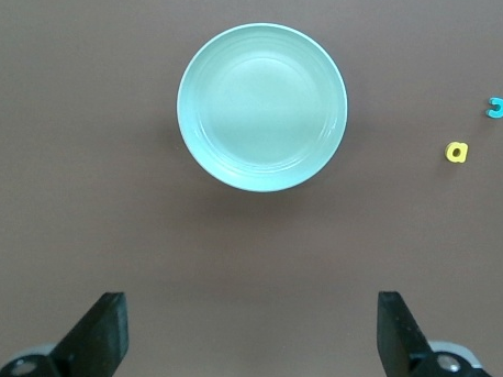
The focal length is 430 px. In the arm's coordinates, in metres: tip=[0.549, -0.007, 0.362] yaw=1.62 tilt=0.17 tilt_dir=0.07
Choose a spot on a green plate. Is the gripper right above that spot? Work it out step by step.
Green plate: pixel (263, 99)
Where the gripper would land: (270, 115)
Gap right in the image ≈ -0.009 m
Gap up in the image ≈ 0.019 m
Image right, in the arm's axes = (cos(yaw), sin(yaw)) = (cos(1.62), sin(1.62)) = (-0.049, 0.999)
Image up, in the arm's axes = (-sin(yaw), cos(yaw)) = (-0.999, -0.049)
Move = gap right × image right + gap up × image up = -0.009 × (-0.049, 0.999) + 0.019 × (-0.999, -0.049) = (-0.019, -0.010) m
Goal = tip + move = (0.549, -0.007) + (-0.019, -0.010) = (0.530, -0.017) m
Length of the move = √((-0.019)² + (-0.010)²) = 0.021 m
Lined up (within 0.02 m)? 0.021 ≥ 0.02, so no
